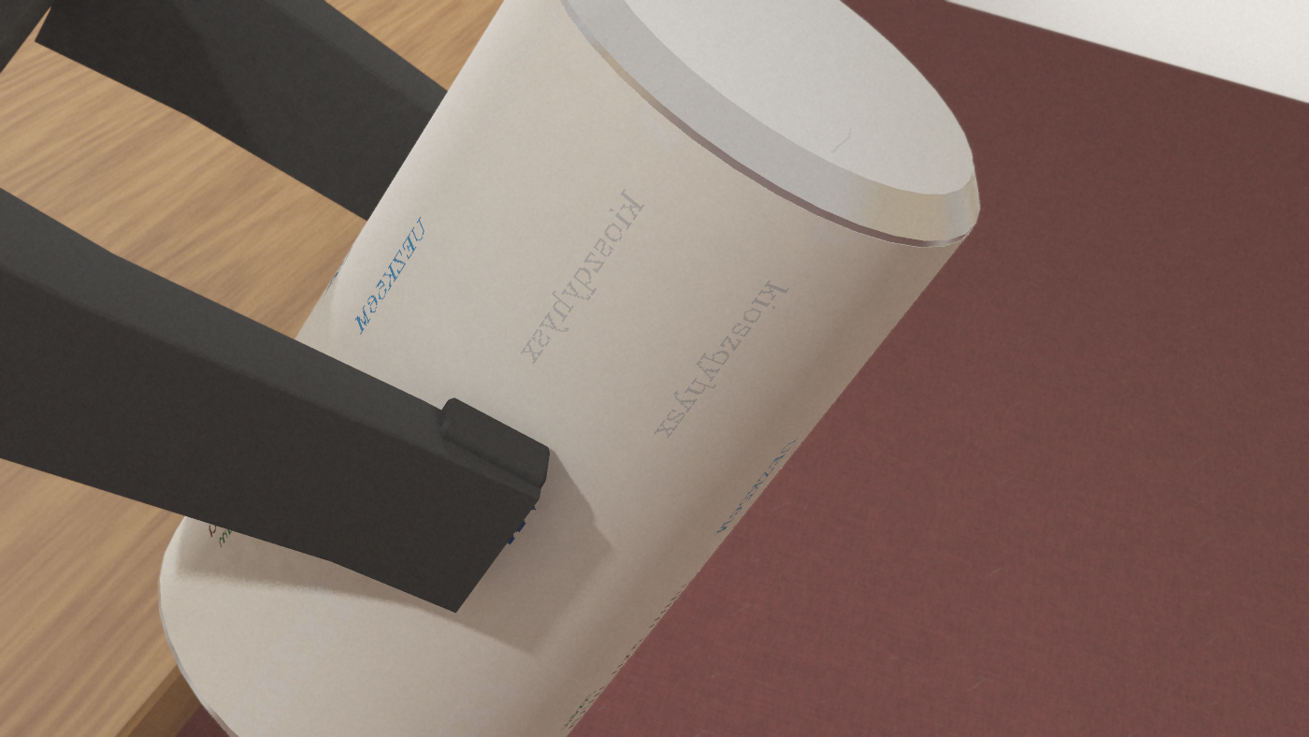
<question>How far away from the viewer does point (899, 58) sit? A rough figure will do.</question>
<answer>29 cm</answer>
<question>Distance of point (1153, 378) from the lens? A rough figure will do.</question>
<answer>284 cm</answer>
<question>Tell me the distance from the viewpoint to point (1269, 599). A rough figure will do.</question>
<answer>231 cm</answer>
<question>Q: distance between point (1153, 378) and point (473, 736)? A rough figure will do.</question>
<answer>264 cm</answer>
